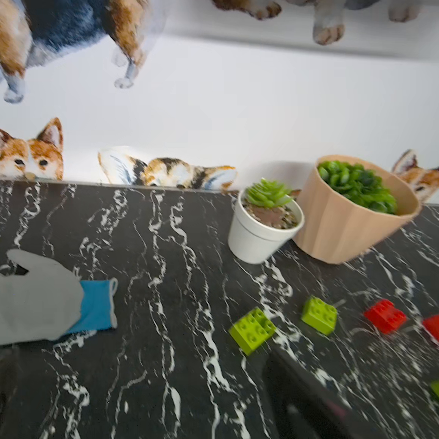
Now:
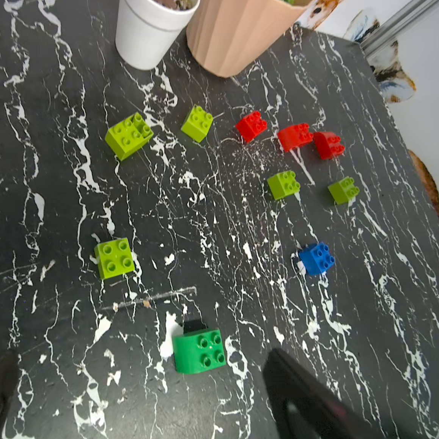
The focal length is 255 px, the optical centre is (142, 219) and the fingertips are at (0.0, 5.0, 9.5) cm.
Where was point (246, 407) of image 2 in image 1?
out of view
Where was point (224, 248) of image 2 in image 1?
out of view
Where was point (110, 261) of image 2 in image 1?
out of view
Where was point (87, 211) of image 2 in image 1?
[219, 413]
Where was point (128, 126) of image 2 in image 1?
[251, 321]
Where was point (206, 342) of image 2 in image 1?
out of view
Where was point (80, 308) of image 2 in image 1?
out of view
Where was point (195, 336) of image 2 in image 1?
out of view
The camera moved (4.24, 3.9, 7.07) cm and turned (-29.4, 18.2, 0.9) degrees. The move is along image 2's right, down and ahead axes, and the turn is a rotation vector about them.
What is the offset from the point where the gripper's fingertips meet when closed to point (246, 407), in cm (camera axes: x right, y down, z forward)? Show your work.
In image 1: out of view, so can't triangulate
Estimated depth ≈ 27.1 cm
Right of the camera ≈ 11.1 cm
Down from the camera ≈ 18.8 cm
Offset = (right, down, depth) - fingertips = (11.1, 18.8, 27.1) - (0.0, 5.0, 9.5) = (11.1, 13.8, 17.6) cm
Between the fingers? no
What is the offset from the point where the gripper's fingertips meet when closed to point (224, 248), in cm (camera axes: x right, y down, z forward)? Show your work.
In image 1: out of view, so can't triangulate
Estimated depth ≈ 31.8 cm
Right of the camera ≈ 10.1 cm
Down from the camera ≈ 3.4 cm
Offset = (right, down, depth) - fingertips = (10.1, 3.4, 31.8) - (0.0, 5.0, 9.5) = (10.1, -1.6, 22.3) cm
Between the fingers? no
